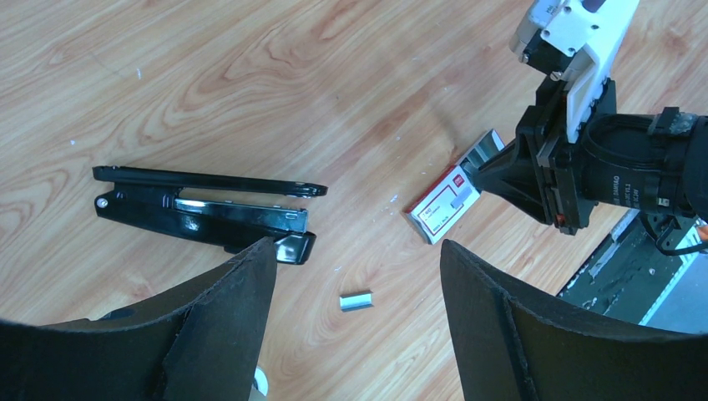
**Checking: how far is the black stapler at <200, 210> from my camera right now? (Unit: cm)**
25.1cm

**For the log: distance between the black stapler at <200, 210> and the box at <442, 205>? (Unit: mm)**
203mm

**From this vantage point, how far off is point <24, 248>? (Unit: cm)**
23.7cm

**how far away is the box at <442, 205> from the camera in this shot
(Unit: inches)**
13.0in

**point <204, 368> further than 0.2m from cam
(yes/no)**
no

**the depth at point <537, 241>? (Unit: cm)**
38.6cm

